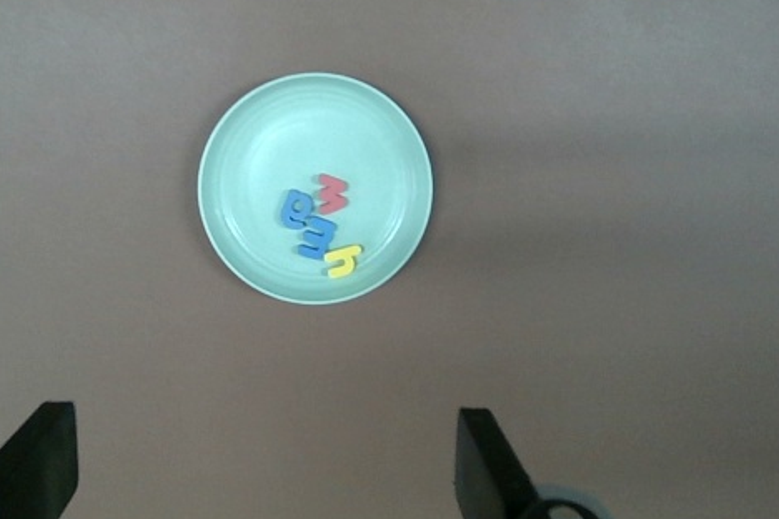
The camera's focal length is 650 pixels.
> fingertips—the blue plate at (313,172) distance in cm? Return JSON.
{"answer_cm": 41.1}
